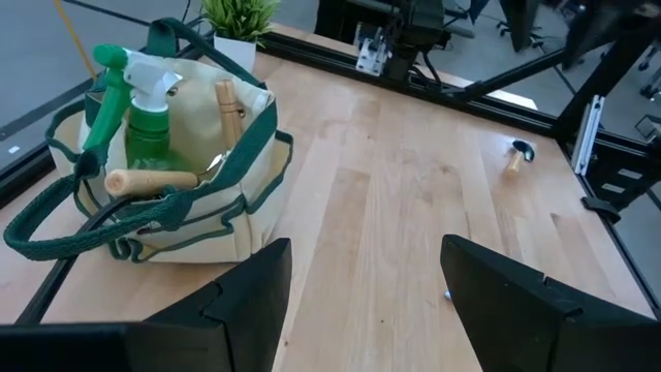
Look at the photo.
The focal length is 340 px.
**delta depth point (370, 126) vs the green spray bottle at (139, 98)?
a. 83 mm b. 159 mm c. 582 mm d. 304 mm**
d.

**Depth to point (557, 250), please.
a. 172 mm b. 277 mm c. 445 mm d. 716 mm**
c.

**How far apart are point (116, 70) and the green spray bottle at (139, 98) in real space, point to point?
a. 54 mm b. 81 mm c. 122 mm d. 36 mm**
d.

